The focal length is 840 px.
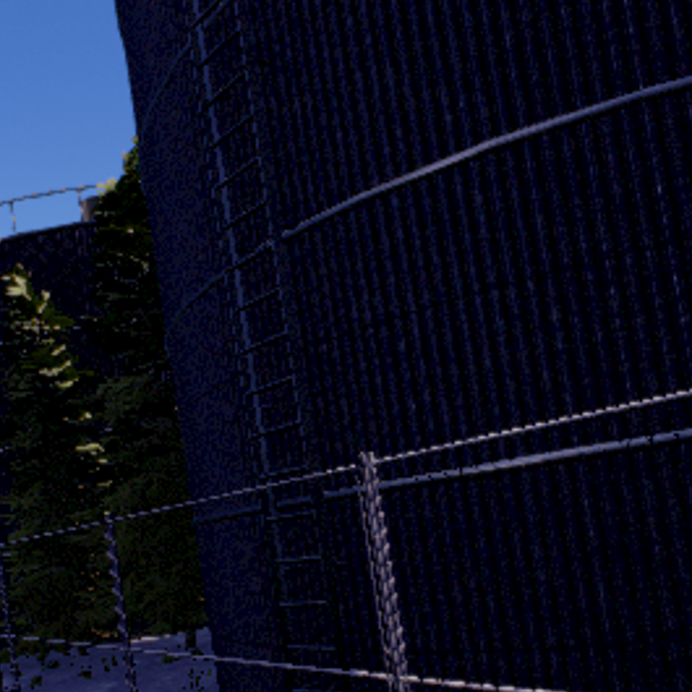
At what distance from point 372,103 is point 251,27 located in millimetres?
2257

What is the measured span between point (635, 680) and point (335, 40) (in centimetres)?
732

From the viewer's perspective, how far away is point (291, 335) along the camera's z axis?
9474 mm

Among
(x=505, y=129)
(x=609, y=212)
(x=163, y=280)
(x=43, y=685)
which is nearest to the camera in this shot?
(x=609, y=212)

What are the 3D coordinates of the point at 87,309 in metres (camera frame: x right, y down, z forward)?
(-7.57, -0.89, 24.84)

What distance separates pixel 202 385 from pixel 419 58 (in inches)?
211

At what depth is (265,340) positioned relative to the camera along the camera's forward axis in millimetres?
9804

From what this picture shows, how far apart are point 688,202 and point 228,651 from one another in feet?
28.1

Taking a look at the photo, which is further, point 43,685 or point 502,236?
point 43,685

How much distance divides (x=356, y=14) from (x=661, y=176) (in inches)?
150

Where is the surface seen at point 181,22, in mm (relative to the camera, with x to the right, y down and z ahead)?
(-2209, -4215, 11970)

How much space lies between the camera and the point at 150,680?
15.8 meters

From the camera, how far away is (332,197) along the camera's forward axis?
9.64m

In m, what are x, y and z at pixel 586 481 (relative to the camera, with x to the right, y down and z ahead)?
(2.26, 1.32, 7.75)

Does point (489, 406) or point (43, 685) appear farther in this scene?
point (43, 685)

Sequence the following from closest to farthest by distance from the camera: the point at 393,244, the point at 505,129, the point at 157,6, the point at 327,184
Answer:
1. the point at 505,129
2. the point at 393,244
3. the point at 327,184
4. the point at 157,6

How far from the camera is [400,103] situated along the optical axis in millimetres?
9168

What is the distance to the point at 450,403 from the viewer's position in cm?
854

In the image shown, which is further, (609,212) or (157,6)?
(157,6)

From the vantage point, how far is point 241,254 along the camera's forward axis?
10.9m

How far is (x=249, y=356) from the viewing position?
400 inches

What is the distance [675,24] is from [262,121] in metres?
4.40

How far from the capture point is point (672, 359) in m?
7.58
